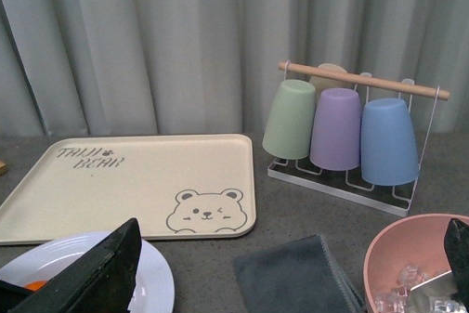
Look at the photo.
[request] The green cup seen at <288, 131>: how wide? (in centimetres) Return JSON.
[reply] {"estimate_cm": 7.1}
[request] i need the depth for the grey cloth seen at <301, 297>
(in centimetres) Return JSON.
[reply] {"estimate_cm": 41.4}
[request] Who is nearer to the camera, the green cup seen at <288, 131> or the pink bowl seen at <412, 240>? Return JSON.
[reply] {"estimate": "pink bowl"}
